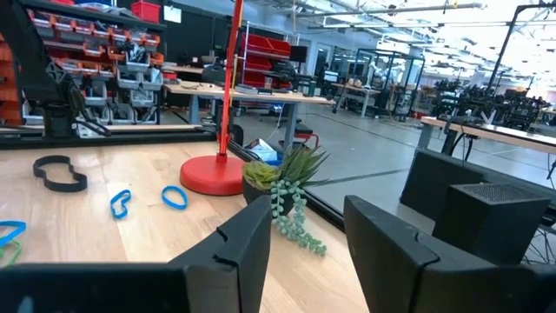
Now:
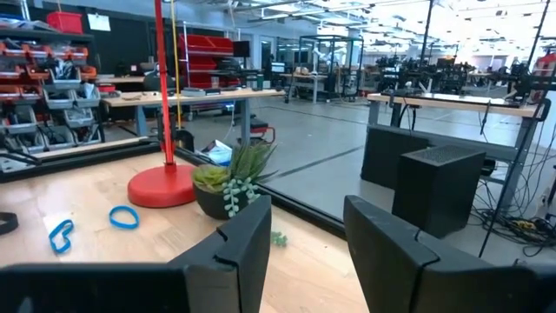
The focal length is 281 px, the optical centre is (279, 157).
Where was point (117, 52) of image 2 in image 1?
[183, 43]
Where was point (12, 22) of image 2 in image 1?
[103, 7]
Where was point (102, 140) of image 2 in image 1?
[158, 122]
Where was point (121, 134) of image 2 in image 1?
[173, 119]
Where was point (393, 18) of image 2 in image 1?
[462, 41]
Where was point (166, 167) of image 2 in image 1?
[218, 157]
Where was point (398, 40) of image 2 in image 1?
[463, 64]
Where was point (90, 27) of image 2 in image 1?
[164, 18]
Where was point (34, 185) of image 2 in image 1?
[102, 153]
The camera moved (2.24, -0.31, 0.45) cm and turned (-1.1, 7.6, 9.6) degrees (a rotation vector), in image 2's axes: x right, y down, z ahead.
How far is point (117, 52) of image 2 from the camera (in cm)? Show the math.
In image 1: (183, 43)
Lens distortion: small
With the camera's turn undone = (183, 43) rotated by (1.1, -7.6, -9.6) degrees = (118, 52)
Shift in x = 118 − 117 = 1 px, too small to triangulate
Depth by eye ≈ 391.8 cm
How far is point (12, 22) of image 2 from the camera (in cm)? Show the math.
In image 1: (103, 7)
Lens distortion: small
With the camera's turn undone = (103, 7) rotated by (1.1, -7.6, -9.6) degrees = (17, 22)
Shift in x = 17 − 12 = 5 px, too small to triangulate
Depth by eye ≈ 170.1 cm
